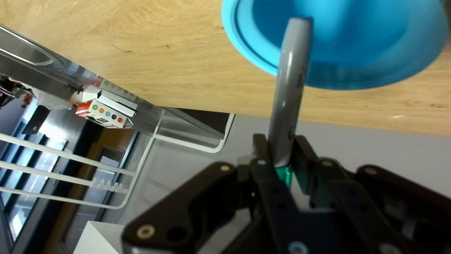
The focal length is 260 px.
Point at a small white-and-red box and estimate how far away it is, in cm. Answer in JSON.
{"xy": [106, 113], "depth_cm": 112.1}
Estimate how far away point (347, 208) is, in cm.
8.8
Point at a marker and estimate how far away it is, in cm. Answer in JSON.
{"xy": [290, 84], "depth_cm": 13.2}
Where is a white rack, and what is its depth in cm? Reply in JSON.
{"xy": [141, 162], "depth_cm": 144.4}
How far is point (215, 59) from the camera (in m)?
0.364
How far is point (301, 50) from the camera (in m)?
0.125
